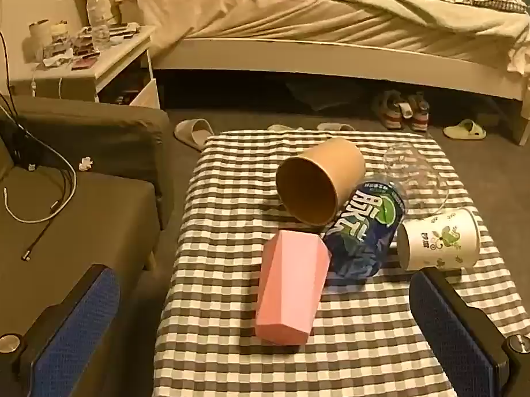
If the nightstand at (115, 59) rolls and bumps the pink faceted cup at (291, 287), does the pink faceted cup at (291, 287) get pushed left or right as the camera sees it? right
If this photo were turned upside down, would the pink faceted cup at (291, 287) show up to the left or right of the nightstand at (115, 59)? left
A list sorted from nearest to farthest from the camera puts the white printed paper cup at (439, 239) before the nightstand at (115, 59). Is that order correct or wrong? correct
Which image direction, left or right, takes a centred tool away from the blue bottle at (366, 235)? left
